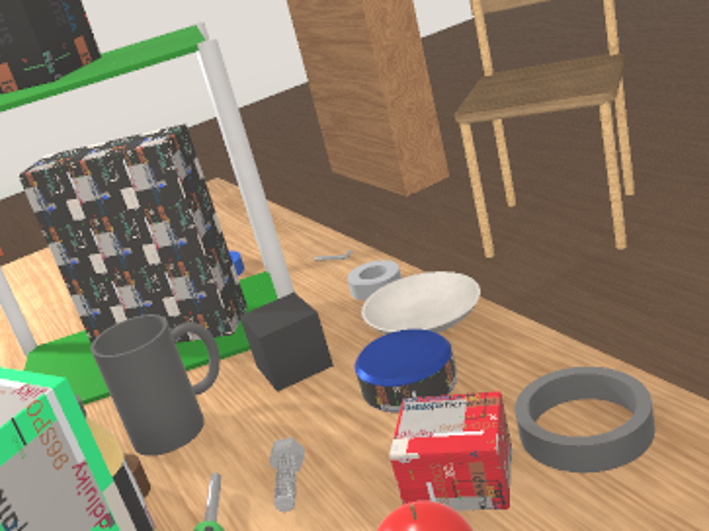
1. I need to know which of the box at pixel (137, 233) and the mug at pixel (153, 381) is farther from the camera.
box
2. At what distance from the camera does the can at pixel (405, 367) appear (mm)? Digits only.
684
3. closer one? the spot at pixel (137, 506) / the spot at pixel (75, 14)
spot at pixel (137, 506)
